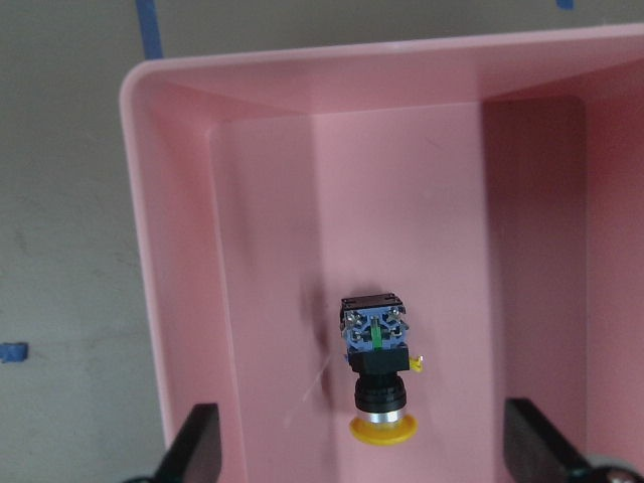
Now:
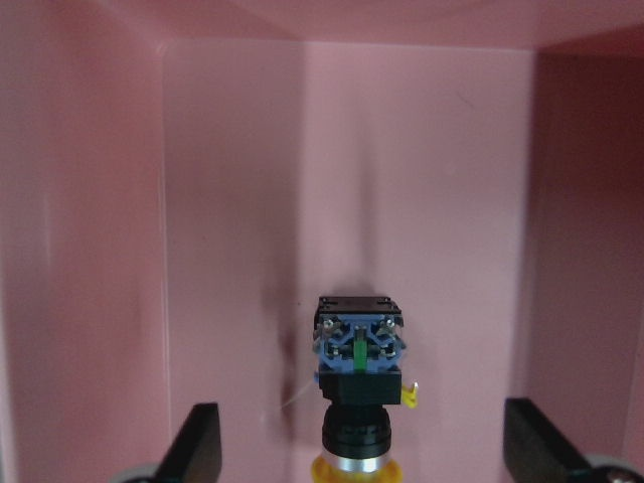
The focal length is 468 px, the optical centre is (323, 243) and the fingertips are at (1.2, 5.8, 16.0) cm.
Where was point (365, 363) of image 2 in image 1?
[381, 343]
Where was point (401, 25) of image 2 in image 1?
[379, 98]
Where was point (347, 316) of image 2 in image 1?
[364, 310]
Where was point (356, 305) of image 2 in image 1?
[369, 301]
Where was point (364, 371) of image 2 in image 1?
[381, 348]
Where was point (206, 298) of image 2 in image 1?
[257, 309]
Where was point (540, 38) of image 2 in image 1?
[482, 92]
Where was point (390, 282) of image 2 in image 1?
[393, 282]
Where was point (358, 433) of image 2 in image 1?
[381, 394]
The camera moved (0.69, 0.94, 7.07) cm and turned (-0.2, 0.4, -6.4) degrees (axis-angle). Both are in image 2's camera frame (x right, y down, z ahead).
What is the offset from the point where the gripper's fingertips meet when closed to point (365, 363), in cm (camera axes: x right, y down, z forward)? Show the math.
Same point in image 1: (381, 343)
Lens distortion: small
With the camera's turn undone = (381, 343) rotated by (0.2, -0.4, 6.4) degrees = (366, 347)
Shift in y = 347 - 363 = -16 px
Pixels from centre = 347 - 243 = 104 px
Depth = (focal length × move down - pixels from centre × move ahead) / shift = (468 × 0.94 - 104 × 7.07) / (-16) = (439.92 - 735.28) / (-16) = -295.36 / (-16) = 18.5 cm
Right of the camera = (x - centre x) × depth / focal length = (365 - 323) × 18.5 / 468 = 1.7 cm
Down from the camera = (y - centre y) × depth / focal length = (363 - 243) × 18.5 / 468 = 4.7 cm
From the fingertips = (right, down, depth) - fingertips = (1.7, 4.7, 18.5) - (1.2, 5.8, 16.0) = (0.5, -1.1, 2.5) cm
If I closed now, would that point be between the fingertips? no
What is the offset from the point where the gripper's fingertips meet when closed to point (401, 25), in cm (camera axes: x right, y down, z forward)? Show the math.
Same point in image 1: (379, 98)
Lens distortion: small
With the camera's turn undone = (379, 98) rotated by (0.2, -0.4, 6.4) degrees = (392, 103)
Shift in y = 103 - 25 = 78 px
Pixels from centre = 103 - 243 = -140 px
Depth = (focal length × move down - pixels from centre × move ahead) / shift = (468 × 0.94 - (-140) × 7.07) / 78 = (439.92 - (-989.8)) / 78 = 1429.72 / 78 = 18.3 cm
Right of the camera = (x - centre x) × depth / focal length = (401 - 323) × 18.3 / 468 = 3.1 cm
Down from the camera = (y - centre y) × depth / focal length = (25 - 243) × 18.3 / 468 = -8.5 cm
From the fingertips = (right, down, depth) - fingertips = (3.1, -8.5, 18.3) - (1.2, 5.8, 16.0) = (1.9, -14.3, 2.3) cm
If I closed now, would that point be between the fingertips? no
